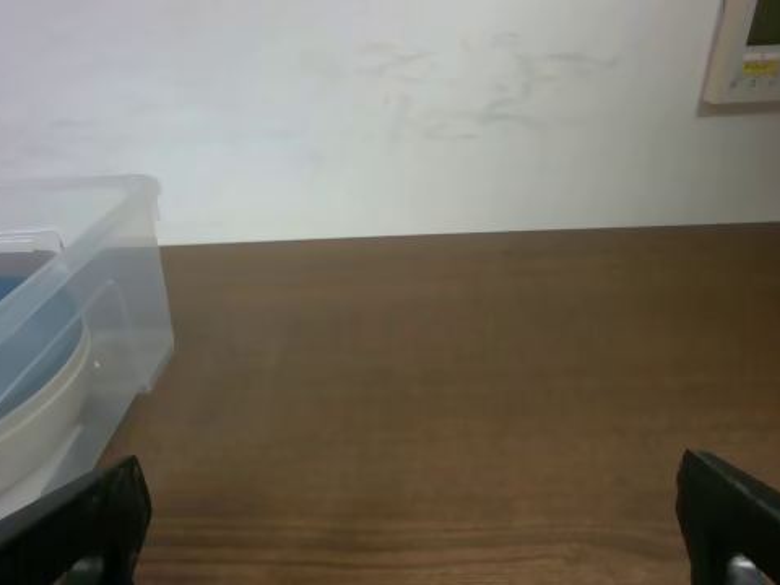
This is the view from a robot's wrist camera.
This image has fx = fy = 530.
If the gripper moves 7 cm in the direction it points, is it still short of the container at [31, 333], or not? Format: JSON
Answer:
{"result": true}
How far apart sideways are the gripper tips and the container, and in what direction in centimetres? Format: JSON Use signs: + is right.
Answer:
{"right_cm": -17.6}
